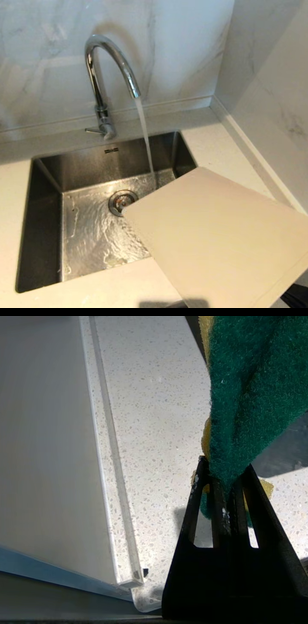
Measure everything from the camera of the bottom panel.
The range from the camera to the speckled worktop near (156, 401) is 40.8 cm.
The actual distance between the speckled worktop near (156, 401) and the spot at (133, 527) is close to 18.7 cm.
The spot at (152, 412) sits 39.9 cm from the camera.
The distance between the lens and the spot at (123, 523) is 32.3 cm.
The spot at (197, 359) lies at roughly 44.2 cm from the camera.
